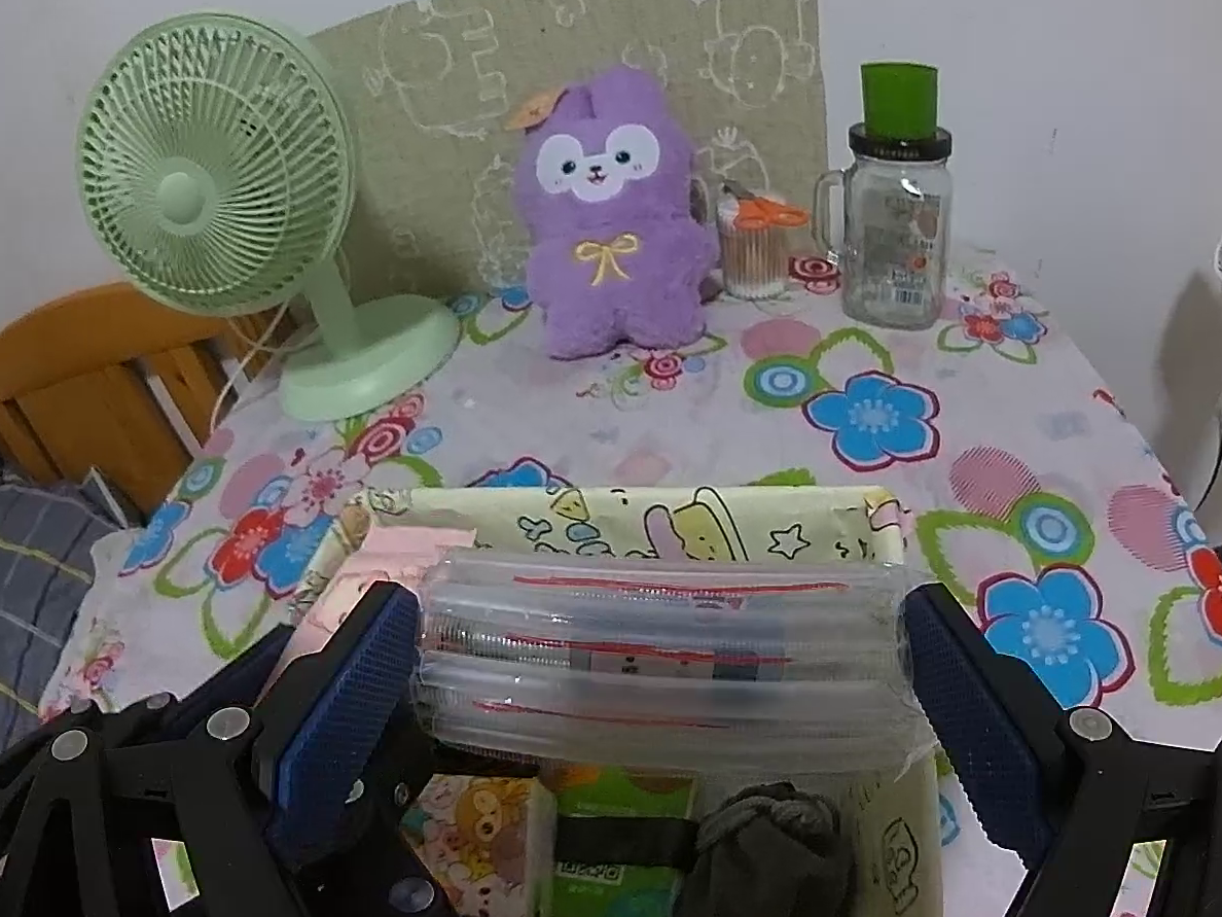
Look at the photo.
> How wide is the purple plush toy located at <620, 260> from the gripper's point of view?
Somewhere near 11.9cm.
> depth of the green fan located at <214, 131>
27.2cm, roughly.
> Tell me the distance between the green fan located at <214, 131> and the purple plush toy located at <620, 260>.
28.2cm
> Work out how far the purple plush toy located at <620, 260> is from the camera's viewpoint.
Depth: 42.2cm.
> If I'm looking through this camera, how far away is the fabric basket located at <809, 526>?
Close to 19.7cm.
